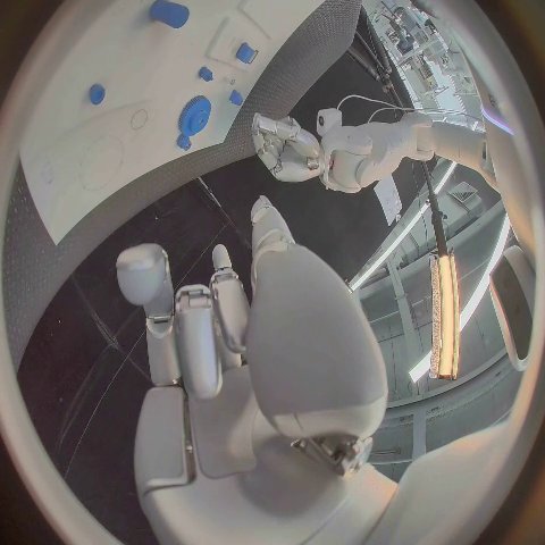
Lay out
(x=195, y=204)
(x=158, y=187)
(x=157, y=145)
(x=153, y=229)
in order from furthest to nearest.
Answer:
(x=195, y=204), (x=153, y=229), (x=158, y=187), (x=157, y=145)

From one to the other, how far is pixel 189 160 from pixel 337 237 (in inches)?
40.49

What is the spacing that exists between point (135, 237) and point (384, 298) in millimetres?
3342

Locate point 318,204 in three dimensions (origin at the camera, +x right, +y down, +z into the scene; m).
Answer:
(0.355, -0.367, 0.992)

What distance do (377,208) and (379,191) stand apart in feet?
0.355

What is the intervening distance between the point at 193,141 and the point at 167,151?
2.83 inches

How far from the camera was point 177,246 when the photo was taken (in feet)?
2.488

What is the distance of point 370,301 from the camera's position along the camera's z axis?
2.536 m

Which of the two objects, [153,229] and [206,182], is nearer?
[153,229]

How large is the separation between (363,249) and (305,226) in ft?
1.641

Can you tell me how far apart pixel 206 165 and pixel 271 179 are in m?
0.642

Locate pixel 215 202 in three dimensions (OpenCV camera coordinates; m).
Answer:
(-0.356, -0.371, 0.965)

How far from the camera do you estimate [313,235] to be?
3.461 feet

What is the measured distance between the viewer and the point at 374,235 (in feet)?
3.358

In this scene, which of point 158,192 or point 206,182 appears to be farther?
point 206,182

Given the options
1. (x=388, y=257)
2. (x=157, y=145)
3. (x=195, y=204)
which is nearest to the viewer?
(x=157, y=145)

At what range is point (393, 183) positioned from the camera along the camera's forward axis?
2.963 ft

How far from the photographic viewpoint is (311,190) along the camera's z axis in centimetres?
96.6

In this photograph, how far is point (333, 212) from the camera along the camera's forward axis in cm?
100.1

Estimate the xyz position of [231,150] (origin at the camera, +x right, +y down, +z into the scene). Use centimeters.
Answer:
(-12.5, -33.2, 45.7)

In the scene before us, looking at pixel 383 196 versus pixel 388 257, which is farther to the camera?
pixel 388 257

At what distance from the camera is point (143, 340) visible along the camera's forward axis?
552 mm

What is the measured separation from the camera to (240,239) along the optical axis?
3.499 ft
